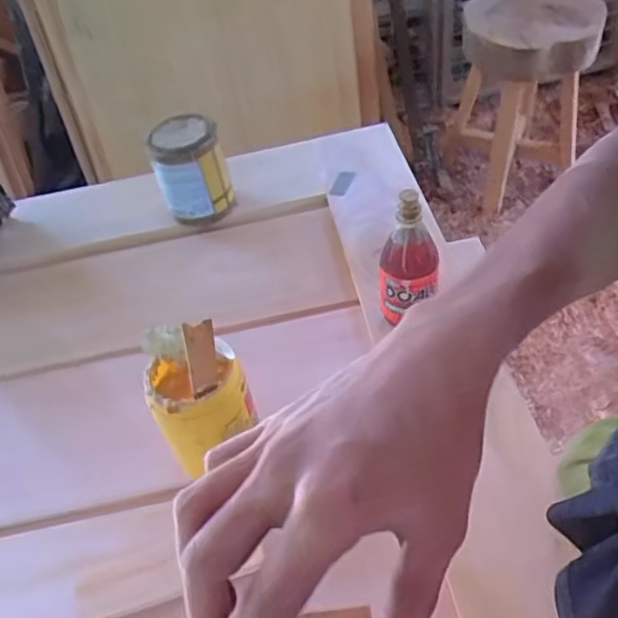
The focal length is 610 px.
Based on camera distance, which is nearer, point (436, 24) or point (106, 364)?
point (106, 364)

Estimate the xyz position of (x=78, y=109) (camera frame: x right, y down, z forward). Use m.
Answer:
(-0.798, -0.692, 2.133)

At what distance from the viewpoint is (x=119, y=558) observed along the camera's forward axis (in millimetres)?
607

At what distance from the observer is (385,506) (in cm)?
23.3

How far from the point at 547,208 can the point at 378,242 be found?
51.2 centimetres

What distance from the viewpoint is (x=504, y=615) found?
0.535 metres

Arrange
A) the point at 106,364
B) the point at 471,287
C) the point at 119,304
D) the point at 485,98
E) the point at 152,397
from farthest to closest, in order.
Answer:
1. the point at 485,98
2. the point at 119,304
3. the point at 106,364
4. the point at 152,397
5. the point at 471,287

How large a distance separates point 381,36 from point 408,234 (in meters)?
2.173

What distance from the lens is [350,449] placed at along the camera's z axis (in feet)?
0.767

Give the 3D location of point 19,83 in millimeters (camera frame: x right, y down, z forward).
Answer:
(-997, -778, 2119)

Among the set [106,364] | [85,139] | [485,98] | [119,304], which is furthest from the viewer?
[485,98]

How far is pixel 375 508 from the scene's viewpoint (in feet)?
0.757

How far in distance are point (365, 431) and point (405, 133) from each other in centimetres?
253.8

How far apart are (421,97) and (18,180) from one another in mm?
1564

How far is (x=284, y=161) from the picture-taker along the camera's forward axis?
40.90 inches

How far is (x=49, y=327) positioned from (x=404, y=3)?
1900mm

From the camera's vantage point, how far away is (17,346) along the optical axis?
2.757 ft

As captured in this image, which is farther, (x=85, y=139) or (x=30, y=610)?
(x=85, y=139)

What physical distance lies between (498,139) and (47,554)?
6.715 ft

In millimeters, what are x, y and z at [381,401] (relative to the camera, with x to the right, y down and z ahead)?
(29, 37, 247)

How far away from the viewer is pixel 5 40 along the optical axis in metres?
2.365

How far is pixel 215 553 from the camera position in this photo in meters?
0.238

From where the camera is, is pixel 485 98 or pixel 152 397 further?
pixel 485 98
